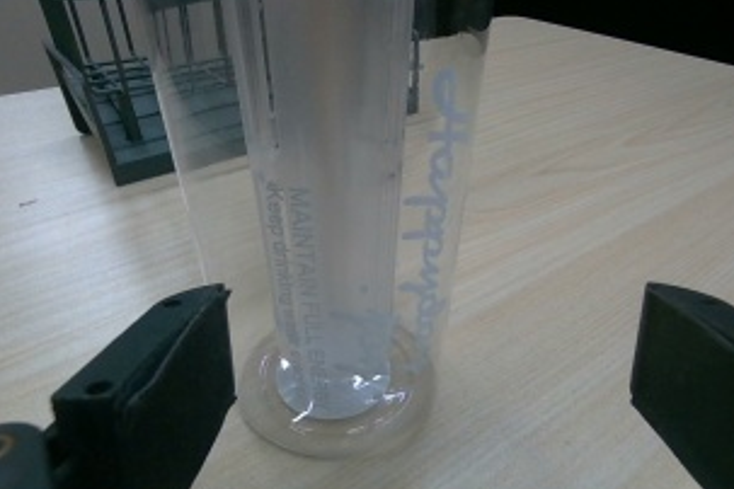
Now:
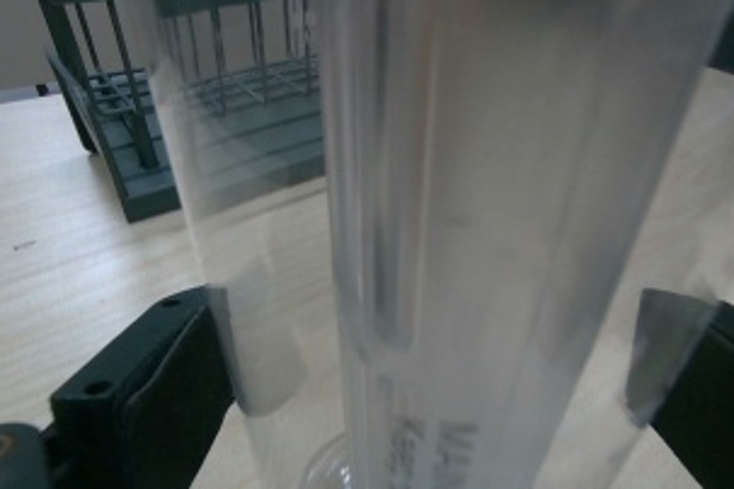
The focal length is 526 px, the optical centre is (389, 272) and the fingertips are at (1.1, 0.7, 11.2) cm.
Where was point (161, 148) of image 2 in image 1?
[144, 125]
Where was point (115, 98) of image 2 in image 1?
[103, 81]
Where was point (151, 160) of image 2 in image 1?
[136, 135]
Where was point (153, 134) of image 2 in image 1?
[139, 113]
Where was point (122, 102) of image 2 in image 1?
[110, 85]
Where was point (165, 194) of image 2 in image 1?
[148, 162]
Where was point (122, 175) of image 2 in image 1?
[111, 146]
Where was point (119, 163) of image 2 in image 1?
[110, 136]
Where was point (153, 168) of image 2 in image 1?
[138, 141]
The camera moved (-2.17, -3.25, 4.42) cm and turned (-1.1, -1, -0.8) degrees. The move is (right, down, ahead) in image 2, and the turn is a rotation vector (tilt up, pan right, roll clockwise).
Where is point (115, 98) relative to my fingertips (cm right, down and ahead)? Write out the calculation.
Same point in image 1: (103, 81)
Lens distortion: small
Corrected for the turn = (103, 81) rotated by (1.1, 1, 0.8) degrees = (116, 67)
Shift in y = 67 - 98 = -31 px
Pixels from centre = 67 - 272 = -205 px
Depth = (focal length · move down - pixels from centre · move ahead) / shift = (526 · (-3.25) - (-205) · 4.42) / (-31) = (-1709.5 - (-906.1)) / (-31) = -803.4 / (-31) = 25.9 cm
Right of the camera ≈ -13.7 cm
Down from the camera ≈ -8.7 cm
Offset = (right, down, depth) - fingertips = (-13.7, -8.7, 25.9) - (1.1, 0.7, 11.2) = (-14.8, -9.4, 14.7) cm
Is that point where the fingertips would close? no
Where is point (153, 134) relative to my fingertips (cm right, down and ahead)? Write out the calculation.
Same point in image 1: (139, 113)
Lens distortion: small
Corrected for the turn = (139, 113) rotated by (1.1, 1, 0.8) degrees = (151, 100)
Shift in y = 100 - 134 = -34 px
Pixels from centre = 100 - 272 = -172 px
Depth = (focal length · move down - pixels from centre · move ahead) / shift = (526 · (-3.25) - (-172) · 4.42) / (-34) = (-1709.5 - (-760.24)) / (-34) = -949.26 / (-34) = 27.9 cm
Right of the camera = (x - centre x) · depth / focal length = (153 - 389) · 27.9 / 526 = -12.5 cm
Down from the camera = (y - centre y) · depth / focal length = (134 - 272) · 27.9 / 526 = -7.3 cm
Offset = (right, down, depth) - fingertips = (-12.5, -7.3, 27.9) - (1.1, 0.7, 11.2) = (-13.6, -8.0, 16.7) cm
Is that point where the fingertips would close? no
